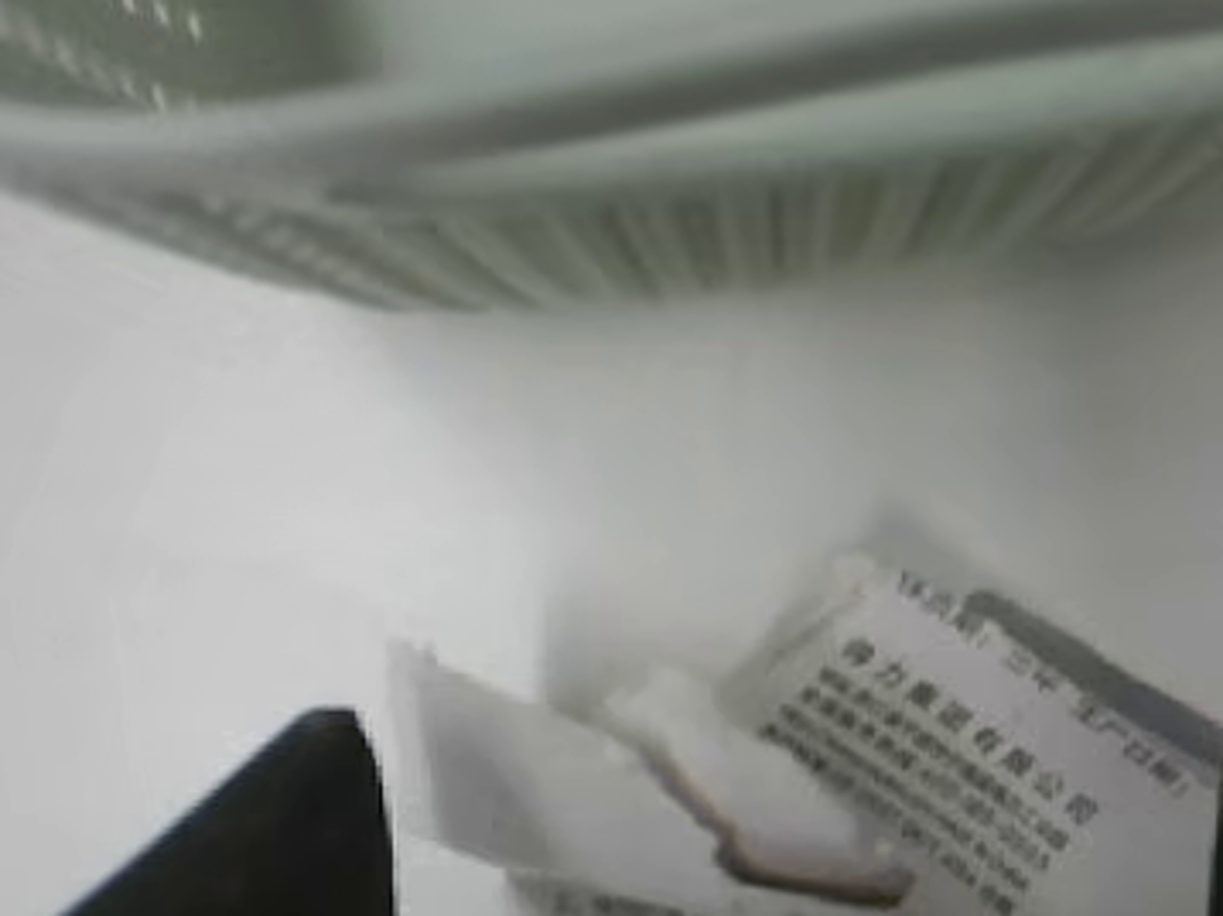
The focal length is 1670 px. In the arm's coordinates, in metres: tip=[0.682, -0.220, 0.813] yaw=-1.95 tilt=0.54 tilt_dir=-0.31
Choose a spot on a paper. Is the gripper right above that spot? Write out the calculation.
Paper: pixel (886, 835)
Spot straight below the gripper: (818, 794)
Gap right in the image ≈ 0.006 m
Gap up in the image ≈ -0.004 m
Image right, in the arm's axes = (cos(yaw), sin(yaw)) = (cos(-1.95), sin(-1.95)) = (-0.370, -0.929)
Image up, in the arm's axes = (-sin(yaw), cos(yaw)) = (0.929, -0.370)
Move = gap right × image right + gap up × image up = 0.006 × (-0.370, -0.929) + (-0.004) × (0.929, -0.370) = (-0.006, -0.004) m
Goal = tip + move = (0.682, -0.220) + (-0.006, -0.004) = (0.676, -0.224) m
Distance to move = √((-0.006)² + (-0.004)²) = 0.007 m
Lined up (within 0.02 m)? 0.007 < 0.02, so yes
